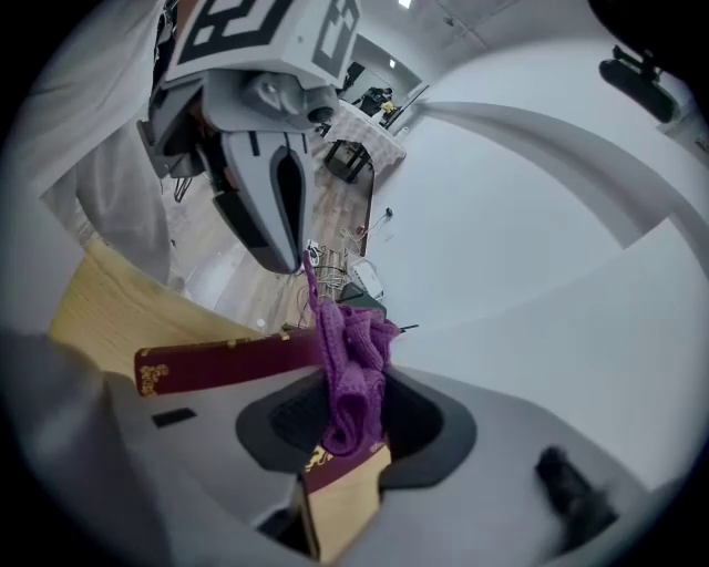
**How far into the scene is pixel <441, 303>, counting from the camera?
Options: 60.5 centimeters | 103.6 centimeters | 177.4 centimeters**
60.5 centimeters

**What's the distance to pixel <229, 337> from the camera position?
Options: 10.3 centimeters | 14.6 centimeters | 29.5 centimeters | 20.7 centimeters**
14.6 centimeters

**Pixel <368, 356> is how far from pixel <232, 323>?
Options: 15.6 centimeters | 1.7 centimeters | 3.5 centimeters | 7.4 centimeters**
15.6 centimeters

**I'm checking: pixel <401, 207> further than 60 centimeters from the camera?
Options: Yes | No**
Yes

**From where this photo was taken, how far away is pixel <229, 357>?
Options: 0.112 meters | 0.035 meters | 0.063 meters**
0.112 meters

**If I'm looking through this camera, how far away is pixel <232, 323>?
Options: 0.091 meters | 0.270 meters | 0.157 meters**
0.157 meters

